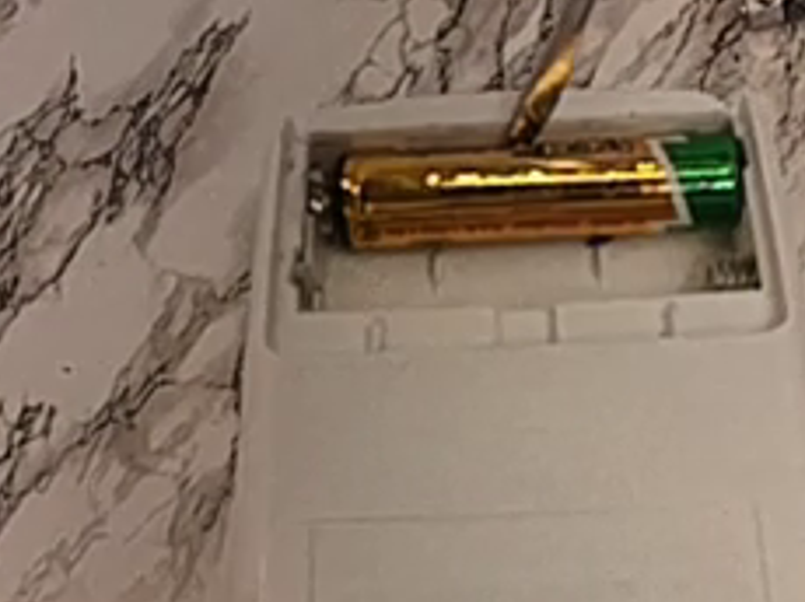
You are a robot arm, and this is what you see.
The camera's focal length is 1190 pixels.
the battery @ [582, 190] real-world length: 43 millimetres.
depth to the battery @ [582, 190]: 120 millimetres.
